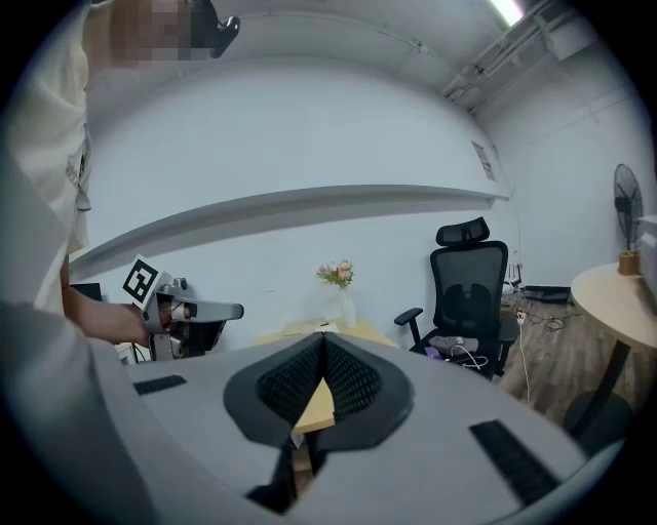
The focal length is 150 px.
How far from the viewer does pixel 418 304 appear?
104.9cm

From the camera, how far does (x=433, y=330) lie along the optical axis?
0.950 m

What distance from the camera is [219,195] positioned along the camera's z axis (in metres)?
0.649

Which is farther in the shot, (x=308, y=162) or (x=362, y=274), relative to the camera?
(x=362, y=274)

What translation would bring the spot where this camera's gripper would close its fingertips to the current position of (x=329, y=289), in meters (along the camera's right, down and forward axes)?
(0.010, 0.126, 0.806)

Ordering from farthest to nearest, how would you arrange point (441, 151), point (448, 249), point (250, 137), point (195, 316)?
point (441, 151), point (448, 249), point (250, 137), point (195, 316)

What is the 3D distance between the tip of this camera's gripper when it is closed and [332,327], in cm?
59.9

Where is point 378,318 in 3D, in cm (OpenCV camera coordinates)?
(33.1, 39.2, 97.1)

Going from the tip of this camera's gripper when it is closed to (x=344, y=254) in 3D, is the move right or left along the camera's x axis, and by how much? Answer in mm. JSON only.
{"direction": "right", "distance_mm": 104}

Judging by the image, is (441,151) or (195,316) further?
(441,151)

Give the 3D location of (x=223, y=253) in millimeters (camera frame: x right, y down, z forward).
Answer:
(-605, -34, 793)

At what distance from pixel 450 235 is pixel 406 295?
1.707 feet

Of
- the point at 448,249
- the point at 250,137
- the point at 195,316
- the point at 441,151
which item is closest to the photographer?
the point at 195,316

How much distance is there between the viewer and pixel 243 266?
816mm

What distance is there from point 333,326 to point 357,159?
3.030 feet

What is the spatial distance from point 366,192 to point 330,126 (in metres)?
0.490

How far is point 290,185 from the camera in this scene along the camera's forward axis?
72.8 cm

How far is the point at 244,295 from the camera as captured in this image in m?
0.807

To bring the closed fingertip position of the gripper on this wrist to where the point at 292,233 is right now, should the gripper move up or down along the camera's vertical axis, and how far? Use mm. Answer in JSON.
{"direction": "up", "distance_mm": 207}

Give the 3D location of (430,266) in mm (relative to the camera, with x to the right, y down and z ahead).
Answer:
(804, 51, 1095)

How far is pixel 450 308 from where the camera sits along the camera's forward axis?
880mm

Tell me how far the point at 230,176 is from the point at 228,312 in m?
0.775

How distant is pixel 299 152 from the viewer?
2.458 ft

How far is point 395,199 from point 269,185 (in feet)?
2.850

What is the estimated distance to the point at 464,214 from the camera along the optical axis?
124.5cm

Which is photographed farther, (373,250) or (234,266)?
(373,250)

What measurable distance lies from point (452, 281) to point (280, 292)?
1106 mm
